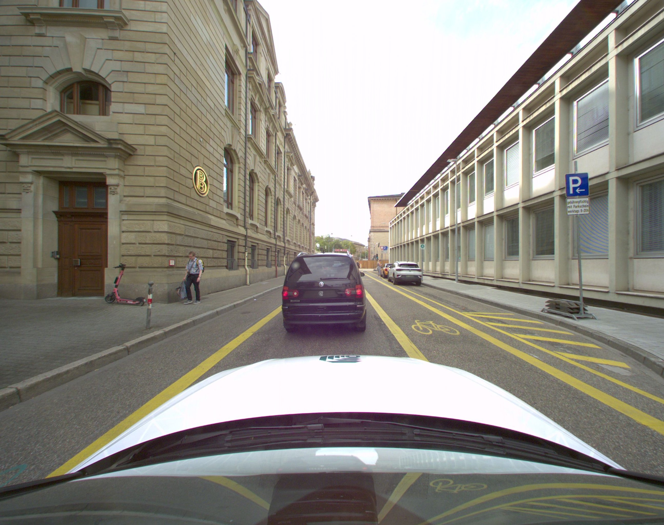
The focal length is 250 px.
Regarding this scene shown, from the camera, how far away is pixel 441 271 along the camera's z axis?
21.2 metres

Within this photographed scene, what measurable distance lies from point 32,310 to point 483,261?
19173 millimetres

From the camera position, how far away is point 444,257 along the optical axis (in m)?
21.2

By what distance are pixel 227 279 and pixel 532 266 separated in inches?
574

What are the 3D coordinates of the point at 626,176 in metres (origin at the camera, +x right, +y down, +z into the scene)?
(8.73, -2.50, 7.47)

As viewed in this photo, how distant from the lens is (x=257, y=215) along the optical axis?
18097mm

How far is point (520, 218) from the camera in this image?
11.6 m

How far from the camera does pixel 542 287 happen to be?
10.4m

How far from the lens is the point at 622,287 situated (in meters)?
7.59

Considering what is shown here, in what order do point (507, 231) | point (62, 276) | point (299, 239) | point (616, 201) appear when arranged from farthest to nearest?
point (299, 239) → point (507, 231) → point (62, 276) → point (616, 201)

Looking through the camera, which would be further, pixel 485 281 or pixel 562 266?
pixel 485 281

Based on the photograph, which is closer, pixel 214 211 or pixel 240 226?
pixel 214 211

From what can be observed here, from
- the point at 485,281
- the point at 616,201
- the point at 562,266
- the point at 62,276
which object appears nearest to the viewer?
the point at 616,201

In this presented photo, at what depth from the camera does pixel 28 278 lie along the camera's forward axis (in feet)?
25.9

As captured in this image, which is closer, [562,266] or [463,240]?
[562,266]

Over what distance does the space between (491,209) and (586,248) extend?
20.1ft

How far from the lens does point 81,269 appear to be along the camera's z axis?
8.60 m

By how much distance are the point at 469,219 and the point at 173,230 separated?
53.9 feet

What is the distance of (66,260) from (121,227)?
256 centimetres

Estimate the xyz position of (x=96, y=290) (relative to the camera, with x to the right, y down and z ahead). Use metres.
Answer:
(-8.38, 1.03, 8.67)

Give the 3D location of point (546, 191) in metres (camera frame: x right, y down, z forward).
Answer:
(8.94, -2.91, 10.57)

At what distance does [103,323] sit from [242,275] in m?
9.00

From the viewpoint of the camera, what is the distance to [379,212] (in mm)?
64432
